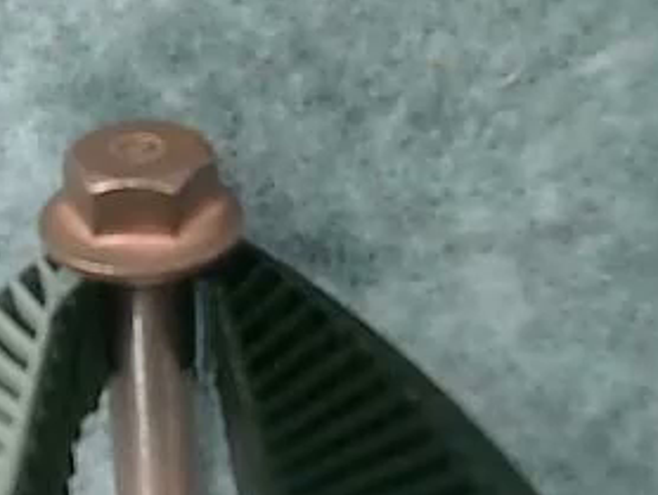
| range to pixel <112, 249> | 10.8 centimeters |
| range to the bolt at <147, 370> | 11.8 centimeters |
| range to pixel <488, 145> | 12.6 centimeters |
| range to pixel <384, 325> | 13.1 centimeters |
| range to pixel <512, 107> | 12.5 centimeters |
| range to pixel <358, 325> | 11.2 centimeters |
